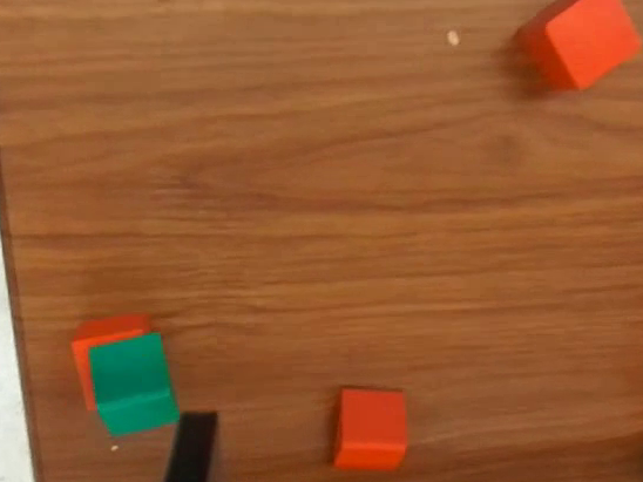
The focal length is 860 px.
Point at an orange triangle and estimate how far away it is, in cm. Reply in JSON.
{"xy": [369, 429], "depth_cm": 38.4}
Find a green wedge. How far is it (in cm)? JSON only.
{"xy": [133, 385], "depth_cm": 33.9}
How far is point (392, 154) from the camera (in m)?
0.362
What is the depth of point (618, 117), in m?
0.370
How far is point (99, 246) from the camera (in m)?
0.360
